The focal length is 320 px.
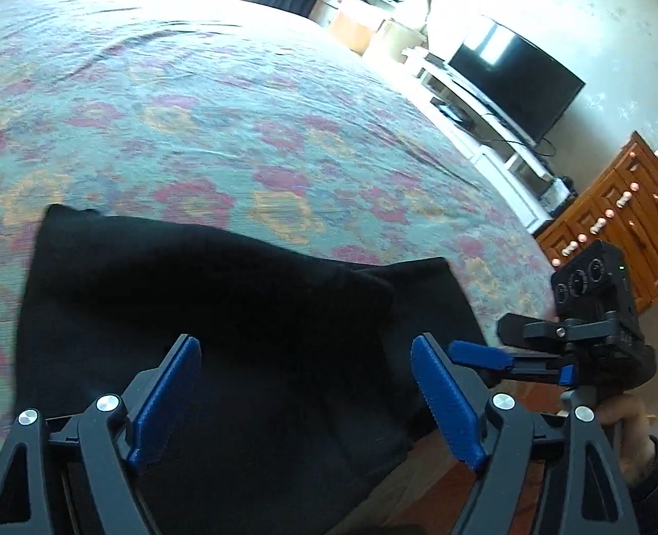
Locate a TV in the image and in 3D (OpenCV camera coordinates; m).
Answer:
(515, 80), at (1.129, -1.073, 1.377)

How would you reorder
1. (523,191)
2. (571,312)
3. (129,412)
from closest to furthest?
(129,412) → (571,312) → (523,191)

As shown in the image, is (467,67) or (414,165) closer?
(414,165)

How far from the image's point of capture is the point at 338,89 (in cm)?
64.7

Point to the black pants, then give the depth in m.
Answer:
[211, 322], 0.194 m

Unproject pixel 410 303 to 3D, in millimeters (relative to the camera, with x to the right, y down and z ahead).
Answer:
(76, 33, 287)

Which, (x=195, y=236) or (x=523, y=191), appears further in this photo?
(x=523, y=191)

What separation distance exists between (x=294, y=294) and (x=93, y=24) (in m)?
0.81

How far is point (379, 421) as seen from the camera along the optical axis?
213 mm

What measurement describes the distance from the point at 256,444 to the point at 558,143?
2120 millimetres

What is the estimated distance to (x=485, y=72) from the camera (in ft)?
4.99

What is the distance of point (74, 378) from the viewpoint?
0.13 meters

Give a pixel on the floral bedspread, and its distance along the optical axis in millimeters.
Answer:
[201, 126], 342 millimeters

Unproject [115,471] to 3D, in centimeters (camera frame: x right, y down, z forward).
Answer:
(-4.4, 4.4, 4.5)

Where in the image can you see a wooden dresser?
[633,224]

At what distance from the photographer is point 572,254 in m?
1.19

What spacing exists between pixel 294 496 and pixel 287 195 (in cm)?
28.5

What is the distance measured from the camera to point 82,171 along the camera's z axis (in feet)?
0.73

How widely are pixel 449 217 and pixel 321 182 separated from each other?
24.3cm

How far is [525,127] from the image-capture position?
1.40 meters

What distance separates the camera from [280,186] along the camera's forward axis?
34.1cm
